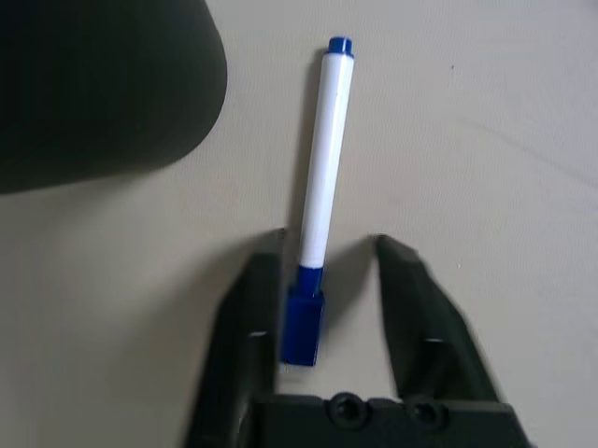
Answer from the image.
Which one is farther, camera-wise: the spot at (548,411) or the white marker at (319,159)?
the spot at (548,411)
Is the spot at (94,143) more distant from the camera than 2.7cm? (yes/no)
yes
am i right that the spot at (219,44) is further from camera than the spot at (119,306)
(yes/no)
no
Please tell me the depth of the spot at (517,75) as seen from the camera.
11.9cm
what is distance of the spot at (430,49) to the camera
11.8cm
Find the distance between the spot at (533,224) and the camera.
12.7cm
